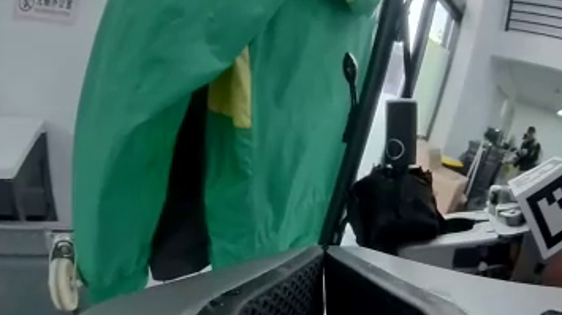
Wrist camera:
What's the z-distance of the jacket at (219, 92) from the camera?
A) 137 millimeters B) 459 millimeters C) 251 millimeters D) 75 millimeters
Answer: C
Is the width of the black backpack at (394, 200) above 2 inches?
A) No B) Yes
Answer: B
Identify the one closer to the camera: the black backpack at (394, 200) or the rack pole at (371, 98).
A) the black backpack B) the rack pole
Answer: A
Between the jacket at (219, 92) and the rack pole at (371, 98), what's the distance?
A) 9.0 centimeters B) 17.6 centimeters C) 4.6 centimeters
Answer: B
